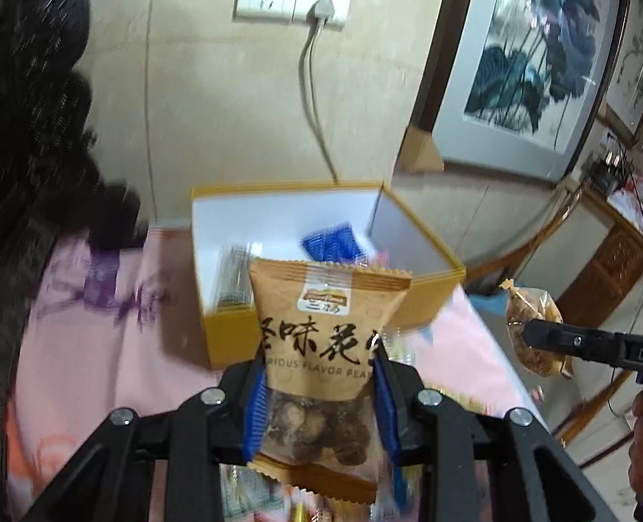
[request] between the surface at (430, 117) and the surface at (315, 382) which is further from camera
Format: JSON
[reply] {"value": "surface at (430, 117)"}
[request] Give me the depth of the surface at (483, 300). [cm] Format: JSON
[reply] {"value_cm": 91.2}
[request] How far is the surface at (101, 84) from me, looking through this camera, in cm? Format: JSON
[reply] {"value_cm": 33.0}
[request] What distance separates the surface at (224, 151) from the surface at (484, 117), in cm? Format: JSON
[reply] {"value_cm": 53.4}
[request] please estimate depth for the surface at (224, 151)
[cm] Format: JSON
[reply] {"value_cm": 48.9}
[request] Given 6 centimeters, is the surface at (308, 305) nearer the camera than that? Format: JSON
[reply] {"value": false}
